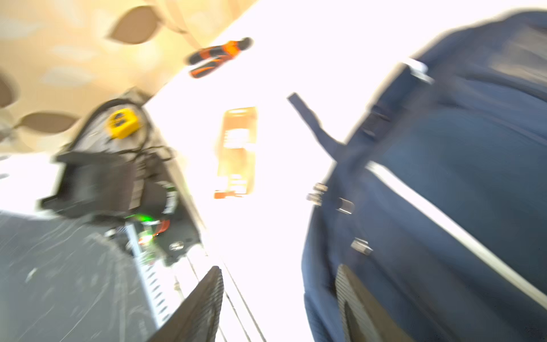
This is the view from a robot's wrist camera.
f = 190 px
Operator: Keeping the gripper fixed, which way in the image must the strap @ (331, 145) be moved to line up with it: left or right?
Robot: left
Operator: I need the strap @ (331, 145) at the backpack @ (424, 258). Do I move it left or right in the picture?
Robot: right
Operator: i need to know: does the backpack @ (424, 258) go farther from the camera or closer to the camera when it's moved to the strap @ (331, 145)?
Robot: farther
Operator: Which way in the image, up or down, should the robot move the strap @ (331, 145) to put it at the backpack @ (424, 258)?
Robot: down
